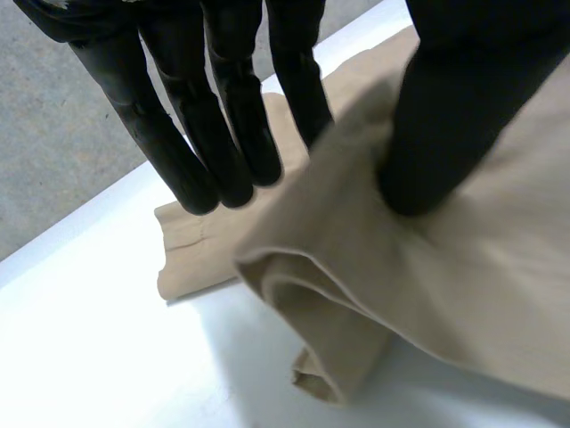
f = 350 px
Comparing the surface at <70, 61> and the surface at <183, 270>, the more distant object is the surface at <70, 61>.
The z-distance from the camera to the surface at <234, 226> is 26 cm.
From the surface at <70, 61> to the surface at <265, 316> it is 56 cm.
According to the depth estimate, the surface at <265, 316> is 20 cm from the camera.
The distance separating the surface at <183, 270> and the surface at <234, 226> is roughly 5 cm.
